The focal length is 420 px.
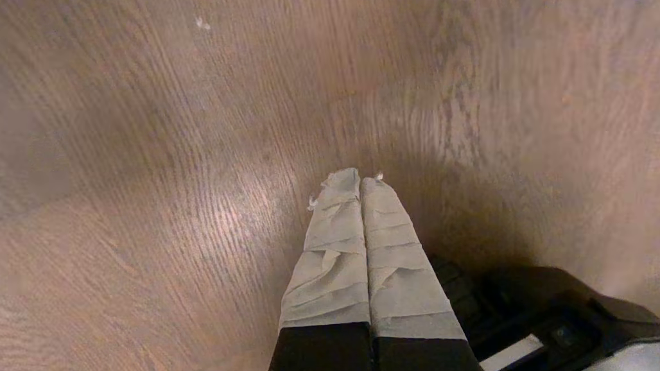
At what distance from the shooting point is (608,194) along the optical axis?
2.230ft

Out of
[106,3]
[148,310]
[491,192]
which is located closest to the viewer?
[106,3]

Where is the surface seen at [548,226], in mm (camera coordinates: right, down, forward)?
(340, 64, 661)

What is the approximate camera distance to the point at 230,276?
0.477 metres

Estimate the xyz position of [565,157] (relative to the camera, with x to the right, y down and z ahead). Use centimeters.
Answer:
(34.5, -4.1, 62.5)

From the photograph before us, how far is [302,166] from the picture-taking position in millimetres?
458

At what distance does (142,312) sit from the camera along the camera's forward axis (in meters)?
0.448

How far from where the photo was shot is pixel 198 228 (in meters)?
0.437

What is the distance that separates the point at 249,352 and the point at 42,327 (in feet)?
0.771

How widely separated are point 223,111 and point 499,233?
451 mm

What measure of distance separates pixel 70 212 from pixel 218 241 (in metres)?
0.144

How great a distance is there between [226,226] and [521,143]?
0.412m

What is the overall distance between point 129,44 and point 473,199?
0.465 meters

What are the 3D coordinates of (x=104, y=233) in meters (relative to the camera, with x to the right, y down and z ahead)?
(-0.220, 0.047, 0.397)

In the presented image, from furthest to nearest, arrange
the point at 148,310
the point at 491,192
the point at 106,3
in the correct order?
the point at 491,192, the point at 148,310, the point at 106,3

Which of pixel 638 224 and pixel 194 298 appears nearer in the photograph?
pixel 194 298

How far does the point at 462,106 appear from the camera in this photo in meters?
0.516

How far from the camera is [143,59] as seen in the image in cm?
35.1

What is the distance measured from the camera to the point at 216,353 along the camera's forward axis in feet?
1.659

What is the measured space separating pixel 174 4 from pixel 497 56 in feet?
1.192

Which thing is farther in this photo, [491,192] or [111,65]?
[491,192]

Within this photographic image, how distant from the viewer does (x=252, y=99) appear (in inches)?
15.95

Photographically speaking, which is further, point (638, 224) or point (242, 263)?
point (638, 224)
